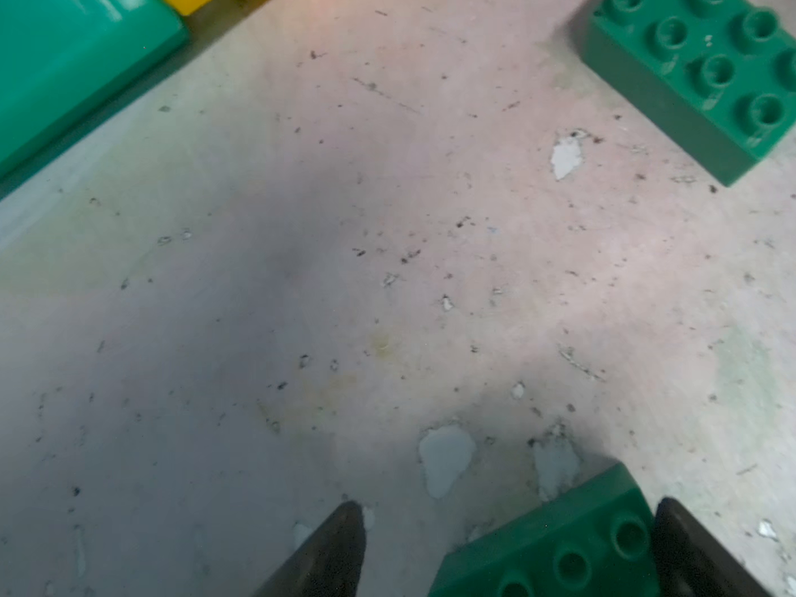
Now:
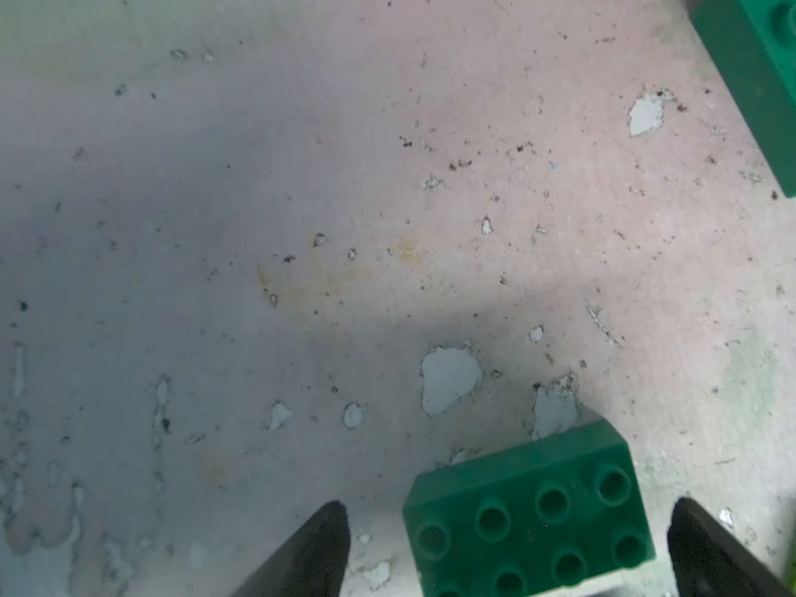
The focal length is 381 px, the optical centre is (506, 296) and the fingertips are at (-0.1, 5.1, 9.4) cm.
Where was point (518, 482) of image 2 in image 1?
[535, 550]
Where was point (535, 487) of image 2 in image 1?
[552, 552]
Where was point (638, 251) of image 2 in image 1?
[594, 283]
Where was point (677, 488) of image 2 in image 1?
[704, 511]
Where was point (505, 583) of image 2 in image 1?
out of view
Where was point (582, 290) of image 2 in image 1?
[550, 336]
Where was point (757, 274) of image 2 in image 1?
[719, 270]
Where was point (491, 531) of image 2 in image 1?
out of view
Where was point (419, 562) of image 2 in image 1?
out of view
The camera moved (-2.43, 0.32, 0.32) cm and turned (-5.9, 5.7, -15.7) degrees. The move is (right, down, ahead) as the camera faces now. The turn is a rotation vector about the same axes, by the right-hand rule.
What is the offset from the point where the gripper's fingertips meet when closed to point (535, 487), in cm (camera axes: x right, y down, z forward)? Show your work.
In image 1: (552, 552)
Lens distortion: small
Corrected for the turn = (552, 552) rotated by (5.9, -5.7, 15.7) degrees = (451, 497)
Shift in x = 451 - 535 = -84 px
Pixels from centre = 451 - 506 = -55 px
Depth = (focal length × move right - pixels from centre × move ahead) / shift = (381 × (-2.43) - (-55) × 0.32) / (-84) = (-925.83 - (-17.6)) / (-84) = -908.23 / (-84) = 10.8 cm
Right of the camera ≈ 0.8 cm
Down from the camera ≈ 5.0 cm
From the fingertips = (right, down, depth) - fingertips = (0.8, 5.0, 10.8) - (-0.1, 5.1, 9.4) = (0.9, -0.1, 1.4) cm
Is that point where the fingertips would close? maybe
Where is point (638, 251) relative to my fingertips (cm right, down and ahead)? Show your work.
In image 1: (594, 283)
Lens distortion: small
Corrected for the turn = (594, 283) rotated by (5.9, -5.7, 15.7) degrees = (561, 263)
Shift in x = 561 - 638 = -77 px
Pixels from centre = 561 - 506 = 55 px
Depth = (focal length × move right - pixels from centre × move ahead) / shift = (381 × (-2.43) - 55 × 0.32) / (-77) = (-925.83 - 17.6) / (-77) = -943.43 / (-77) = 12.3 cm
Right of the camera = (x - centre x) × depth / focal length = (638 - 506) × 12.3 / 381 = 4.3 cm
Down from the camera = (y - centre y) × depth / focal length = (251 - 296) × 12.3 / 381 = -1.5 cm
From the fingertips = (right, down, depth) - fingertips = (4.3, -1.5, 12.3) - (-0.1, 5.1, 9.4) = (4.4, -6.6, 2.9) cm
Is that point where the fingertips would close? no
